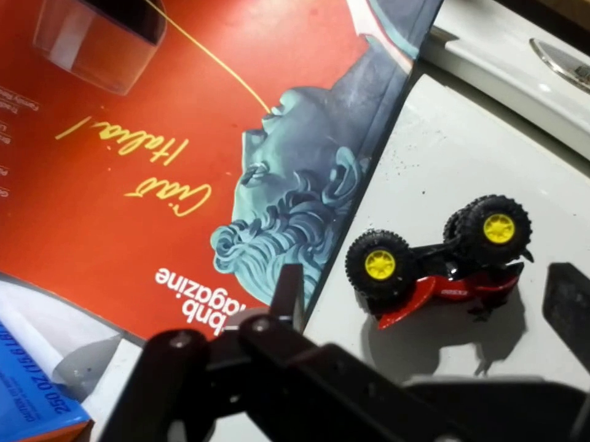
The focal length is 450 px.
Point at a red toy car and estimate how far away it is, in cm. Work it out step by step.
Position in the image: (463, 271)
Opposite edges: (358, 295), (526, 245)
Size in pixels = sqrt((526 - 358)^2 + (295 - 245)^2) = 175 px
Real size: about 7.4 cm
Distance from the camera = focal length * real size / size in pixels = 450 * 7.4 / 175 = 19.0 cm
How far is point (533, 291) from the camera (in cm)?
23.4
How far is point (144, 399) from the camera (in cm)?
8.8
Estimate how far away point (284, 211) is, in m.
0.251
